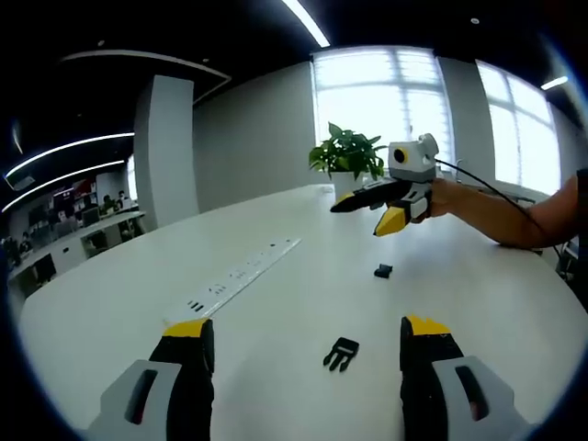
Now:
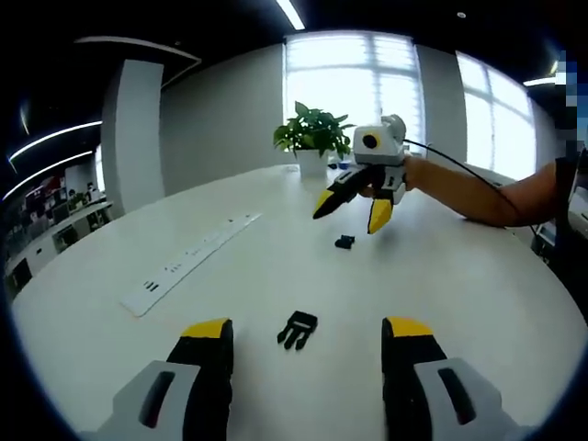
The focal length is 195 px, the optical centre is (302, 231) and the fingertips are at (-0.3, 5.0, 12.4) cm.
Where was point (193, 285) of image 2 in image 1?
[239, 308]
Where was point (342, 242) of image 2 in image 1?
[380, 271]
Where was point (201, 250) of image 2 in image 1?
[246, 273]
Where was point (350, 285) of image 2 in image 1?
[387, 312]
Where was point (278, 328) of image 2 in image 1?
[324, 352]
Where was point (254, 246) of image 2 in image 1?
[297, 272]
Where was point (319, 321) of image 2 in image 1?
[360, 346]
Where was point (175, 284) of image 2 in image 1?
[220, 306]
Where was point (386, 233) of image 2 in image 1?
[420, 260]
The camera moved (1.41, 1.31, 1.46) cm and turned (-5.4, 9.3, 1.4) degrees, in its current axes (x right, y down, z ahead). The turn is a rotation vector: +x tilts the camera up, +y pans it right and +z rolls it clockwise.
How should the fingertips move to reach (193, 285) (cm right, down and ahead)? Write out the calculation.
Same point in image 1: (239, 308)
Lens distortion: too large to triangulate
Depth by eye ≈ 17.8 cm
Right of the camera ≈ -11.7 cm
Down from the camera ≈ 5.7 cm
Offset = (right, down, depth) − fingertips = (-11.7, 5.7, 17.8) − (-0.3, 5.0, 12.4) = (-11.4, 0.7, 5.4) cm
If I closed now, would that point be between the fingertips? no
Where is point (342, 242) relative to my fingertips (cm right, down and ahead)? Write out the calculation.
Same point in image 1: (380, 271)
Lens distortion: small
Corrected for the turn = (380, 271) rotated by (5.4, -9.3, -1.4) degrees = (345, 249)
Disparity in y = 249 − 242 = 7 px, too small to triangulate
Depth by eye ≈ 24.7 cm
Right of the camera = (x − centre x) × depth / focal length = (342 − 302) × 24.7 / 195 = 5.1 cm
Down from the camera = (y − centre y) × depth / focal length = (242 − 231) × 24.7 / 195 = 1.4 cm
Offset = (right, down, depth) − fingertips = (5.1, 1.4, 24.7) − (-0.3, 5.0, 12.4) = (5.4, -3.6, 12.3) cm
If I closed now, would that point be between the fingertips? no
